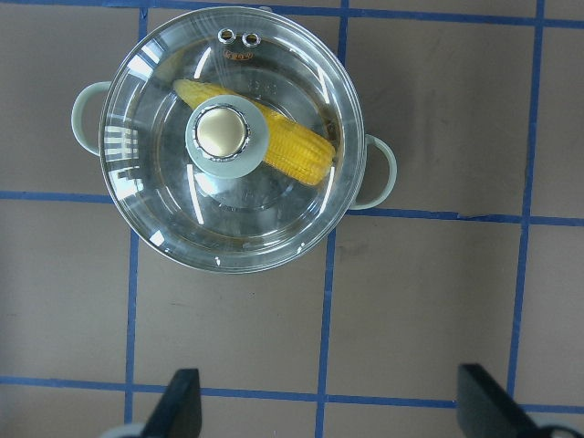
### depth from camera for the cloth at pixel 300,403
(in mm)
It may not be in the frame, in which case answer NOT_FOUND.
NOT_FOUND

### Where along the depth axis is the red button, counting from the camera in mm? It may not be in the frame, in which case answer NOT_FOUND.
NOT_FOUND

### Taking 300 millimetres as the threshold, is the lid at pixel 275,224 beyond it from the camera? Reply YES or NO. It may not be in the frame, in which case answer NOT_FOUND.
YES

